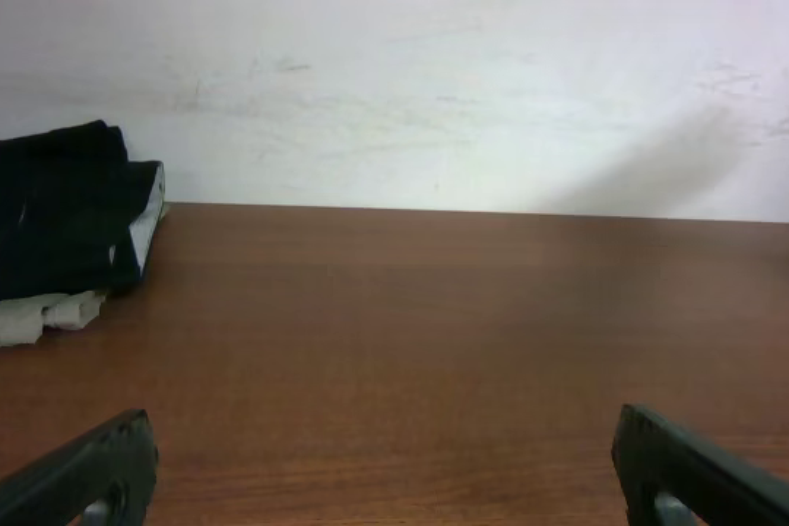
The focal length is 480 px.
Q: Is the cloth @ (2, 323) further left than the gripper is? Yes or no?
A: Yes.
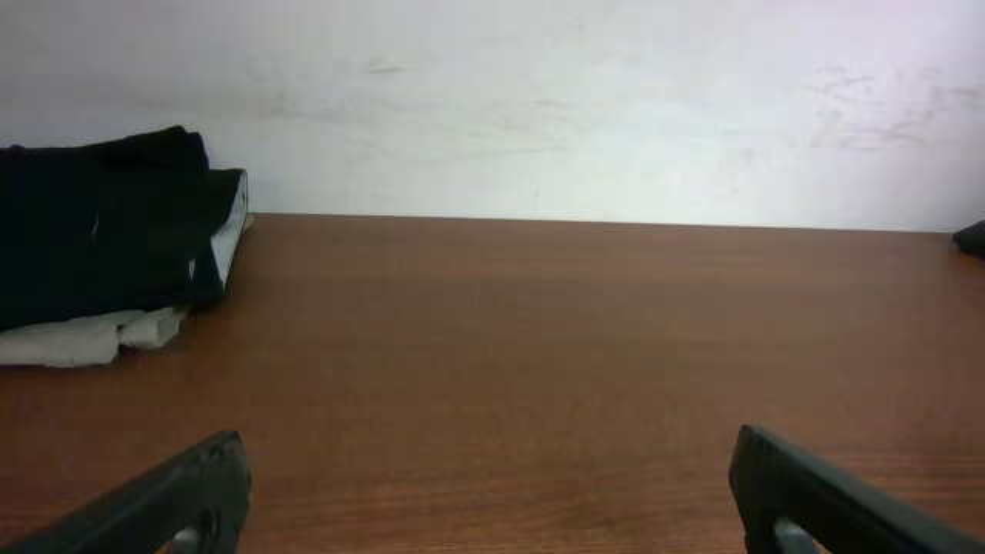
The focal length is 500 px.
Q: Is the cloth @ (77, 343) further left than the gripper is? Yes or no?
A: Yes.
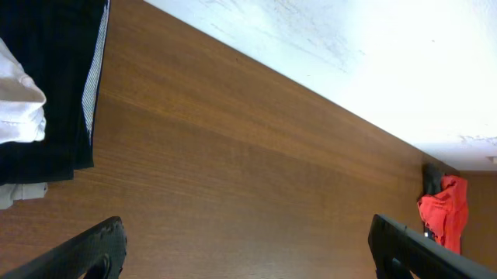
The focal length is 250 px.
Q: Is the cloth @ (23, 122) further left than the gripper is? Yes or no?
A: Yes.
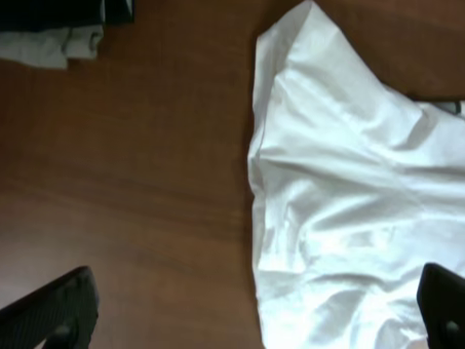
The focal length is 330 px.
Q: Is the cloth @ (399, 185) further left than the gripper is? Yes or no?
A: No.
